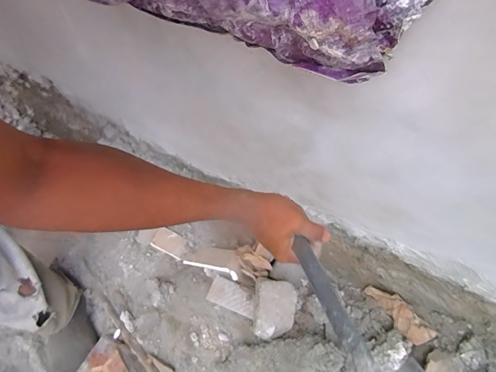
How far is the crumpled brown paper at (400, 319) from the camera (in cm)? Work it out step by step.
Endpoints: (369, 285), (428, 341)
Actual size ≈ 16.3 cm
Size in the image = √((428 − 369)² + (341 − 285)²) = 81 px
Focal length ≈ 330 px
Depth = focal length × actual size / size in the image = 330 × 16.3 / 81 = 66.4 cm
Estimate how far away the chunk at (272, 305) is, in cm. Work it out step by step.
Endpoints: (266, 278), (266, 340)
Actual size ≈ 13.1 cm
Size in the image = 340 − 278 = 62 px
Depth = focal length × actual size / size in the image = 330 × 13.1 / 62 = 69.7 cm
